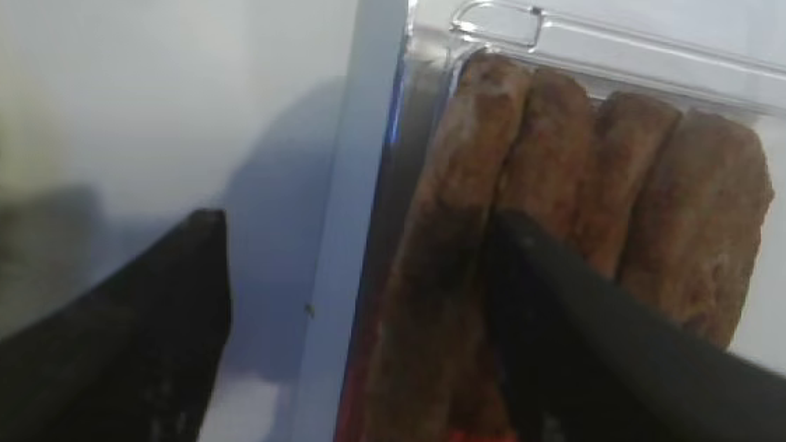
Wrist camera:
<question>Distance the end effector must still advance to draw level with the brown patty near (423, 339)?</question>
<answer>roughly 0.9 centimetres</answer>
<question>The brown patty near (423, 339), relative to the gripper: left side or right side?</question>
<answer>right</answer>
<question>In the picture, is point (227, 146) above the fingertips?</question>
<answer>yes</answer>
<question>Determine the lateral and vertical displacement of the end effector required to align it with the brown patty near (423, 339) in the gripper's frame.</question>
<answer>right by 1.3 centimetres, down by 2.4 centimetres</answer>
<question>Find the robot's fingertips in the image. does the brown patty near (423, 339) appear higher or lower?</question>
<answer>lower</answer>
